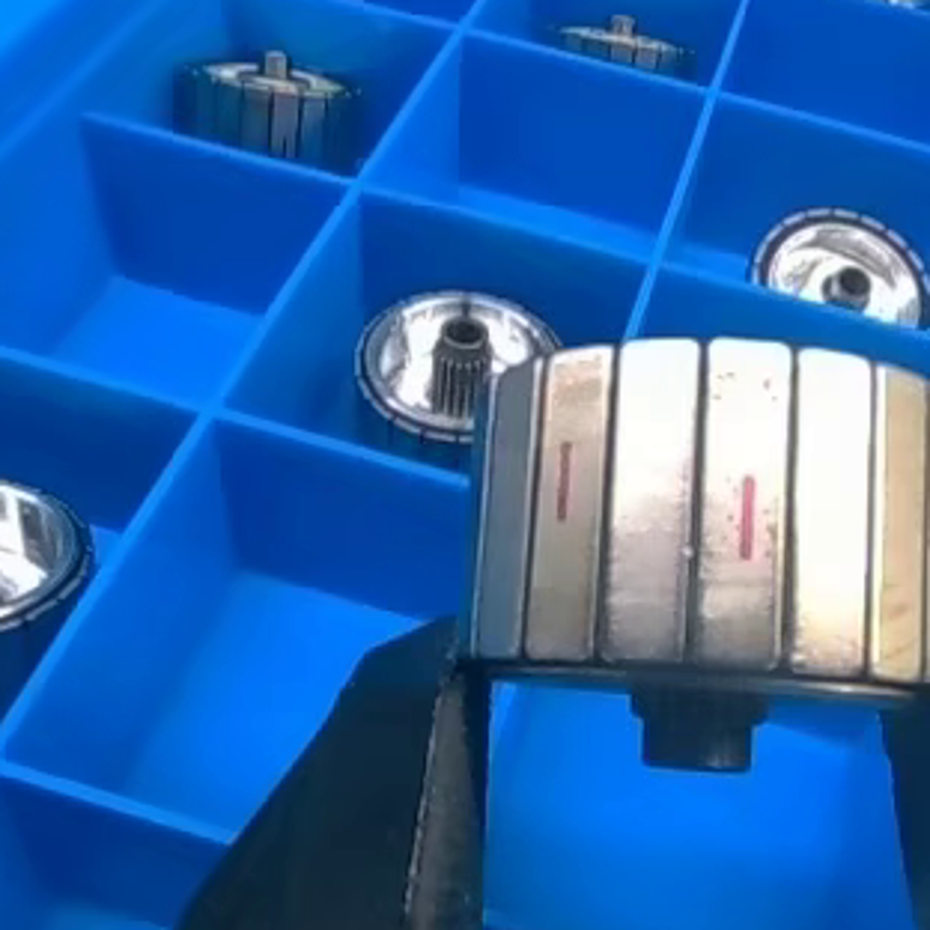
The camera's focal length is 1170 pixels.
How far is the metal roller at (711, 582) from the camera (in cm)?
8.8
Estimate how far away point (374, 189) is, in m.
0.189
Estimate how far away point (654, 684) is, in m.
0.081
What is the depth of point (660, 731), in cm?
9.0
